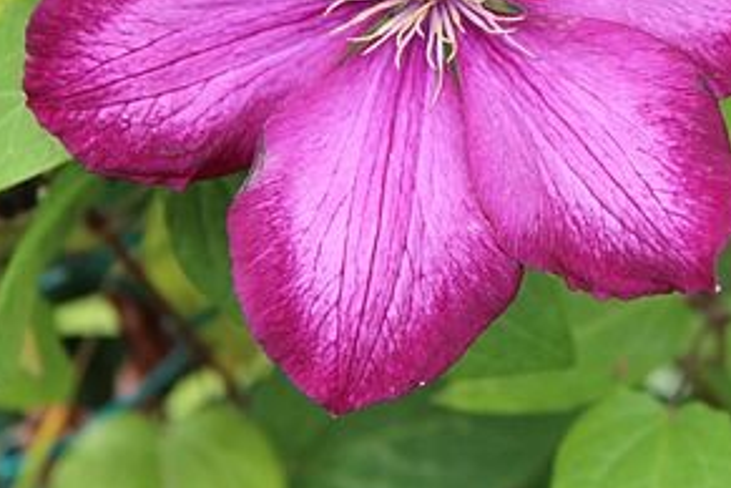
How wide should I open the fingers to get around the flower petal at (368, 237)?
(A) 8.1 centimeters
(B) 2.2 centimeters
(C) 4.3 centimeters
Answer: C
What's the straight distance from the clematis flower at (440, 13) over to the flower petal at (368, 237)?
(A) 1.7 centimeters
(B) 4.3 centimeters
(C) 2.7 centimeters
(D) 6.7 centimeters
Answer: B
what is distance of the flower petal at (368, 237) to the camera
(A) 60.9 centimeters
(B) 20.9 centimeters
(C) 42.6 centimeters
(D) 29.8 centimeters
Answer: C
